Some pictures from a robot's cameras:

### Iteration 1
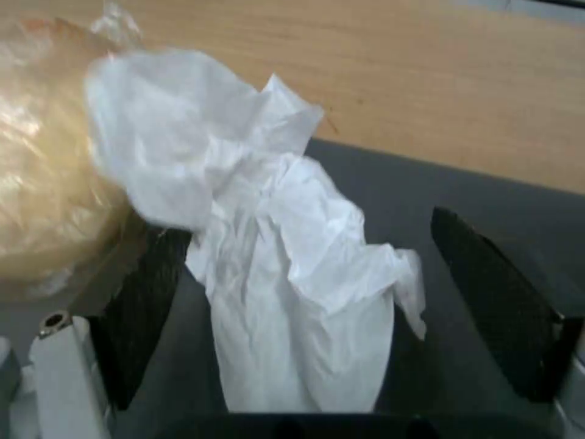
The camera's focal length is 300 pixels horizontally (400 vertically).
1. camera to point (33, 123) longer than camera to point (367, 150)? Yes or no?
no
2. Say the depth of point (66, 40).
4.3 inches
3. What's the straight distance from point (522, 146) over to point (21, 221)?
10.6 inches

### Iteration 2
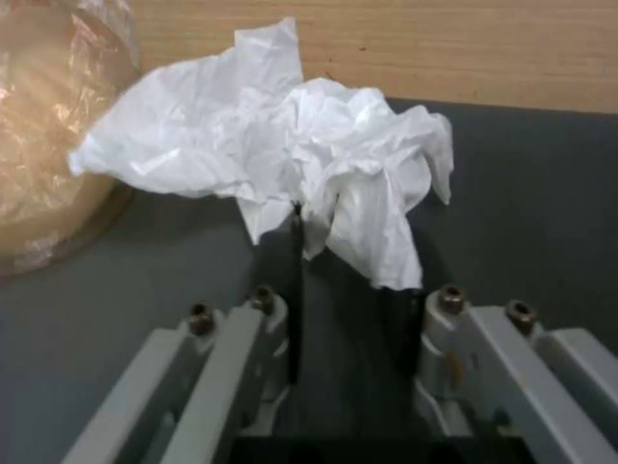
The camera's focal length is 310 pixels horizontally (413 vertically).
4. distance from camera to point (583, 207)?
5.2 inches
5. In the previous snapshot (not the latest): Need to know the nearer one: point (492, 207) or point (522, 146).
point (492, 207)

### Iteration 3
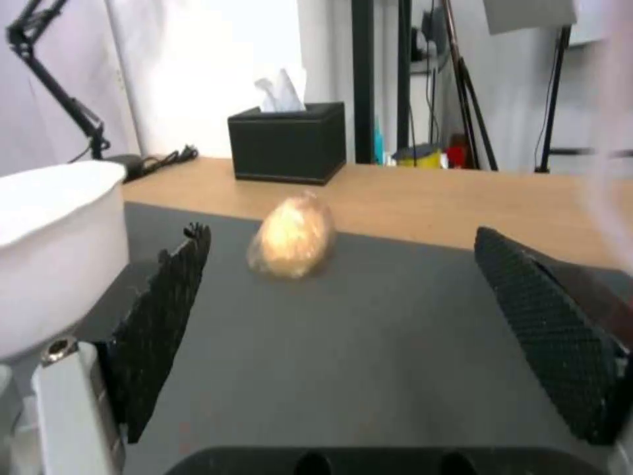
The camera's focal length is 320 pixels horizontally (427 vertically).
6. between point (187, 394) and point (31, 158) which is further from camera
point (31, 158)
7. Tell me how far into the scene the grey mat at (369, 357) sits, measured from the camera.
10.7 inches
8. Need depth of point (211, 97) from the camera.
31.0 inches

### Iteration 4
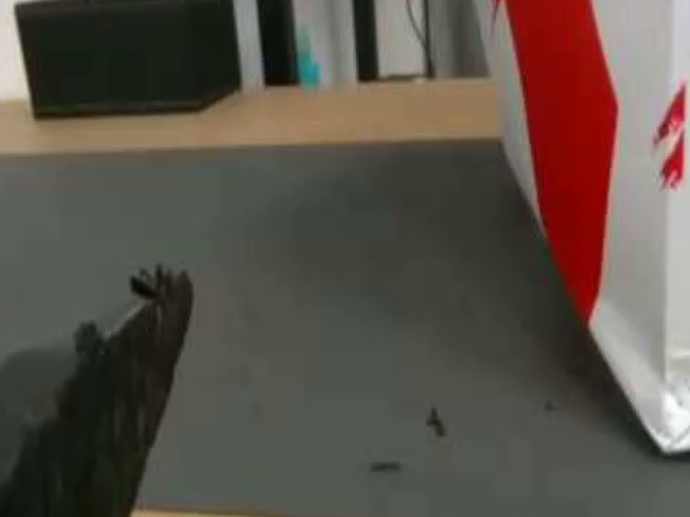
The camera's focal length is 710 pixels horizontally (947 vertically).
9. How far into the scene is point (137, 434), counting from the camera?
4.4 inches
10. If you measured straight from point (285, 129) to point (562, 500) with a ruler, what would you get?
20.2 inches
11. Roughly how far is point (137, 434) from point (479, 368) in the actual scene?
8.6 inches
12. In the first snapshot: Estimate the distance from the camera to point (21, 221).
3.9 inches
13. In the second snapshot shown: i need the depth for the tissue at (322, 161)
4.6 inches
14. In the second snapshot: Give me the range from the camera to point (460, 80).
7.0 inches
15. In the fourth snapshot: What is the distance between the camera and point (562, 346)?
12.2 inches
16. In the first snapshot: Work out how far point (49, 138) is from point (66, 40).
1.2 inches
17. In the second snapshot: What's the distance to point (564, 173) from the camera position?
5.6 inches
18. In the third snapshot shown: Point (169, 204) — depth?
23.3 inches
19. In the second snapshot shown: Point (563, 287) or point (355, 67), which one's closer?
point (563, 287)
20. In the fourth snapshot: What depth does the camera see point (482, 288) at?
14.7 inches
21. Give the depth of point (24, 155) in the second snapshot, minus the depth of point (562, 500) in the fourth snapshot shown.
-4.7 inches
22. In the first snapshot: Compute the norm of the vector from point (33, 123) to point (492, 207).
8.2 inches
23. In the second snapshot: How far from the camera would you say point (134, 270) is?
4.7 inches
